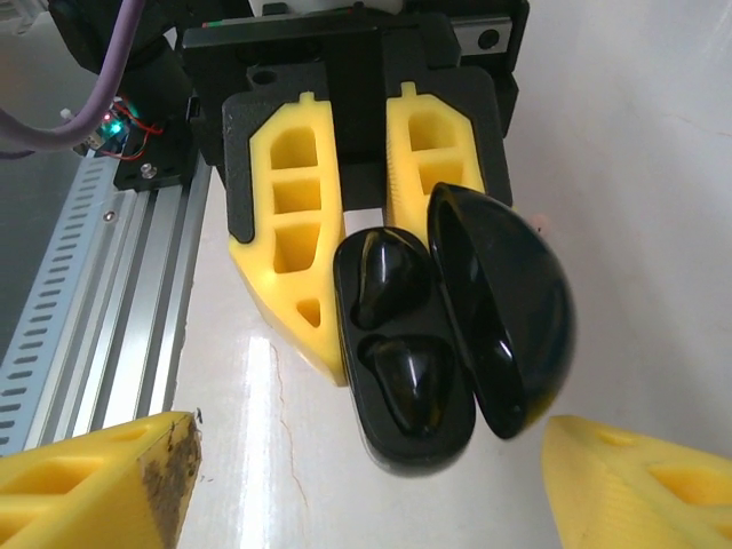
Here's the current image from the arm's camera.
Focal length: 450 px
whats closer to the camera the point at <432, 381> or the point at <95, 124>
Answer in JSON. Answer: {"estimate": "point at <432, 381>"}
What's the camera depth reading for the point at <288, 388> (metres)? Answer in JSON. Answer: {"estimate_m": 0.267}
The point at <288, 388> and the point at <539, 69>: distance (metres)? Answer in JSON. Answer: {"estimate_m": 0.338}
Could you check if the point at <195, 405> is closer to the camera than 0.2 m? Answer in JSON. Answer: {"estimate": false}
I need the actual distance from the point at <388, 154> to the point at <195, 405>, not the on-screen one. Give it in metres. Answer in JSON. Answer: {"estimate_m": 0.223}
I'd like the distance from the camera to the point at <583, 532>. Give it in metres. Answer in JSON. Answer: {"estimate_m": 0.077}
What's the depth of the point at <388, 154> in this frame (metres)? Answer in JSON. Answer: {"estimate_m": 0.108}
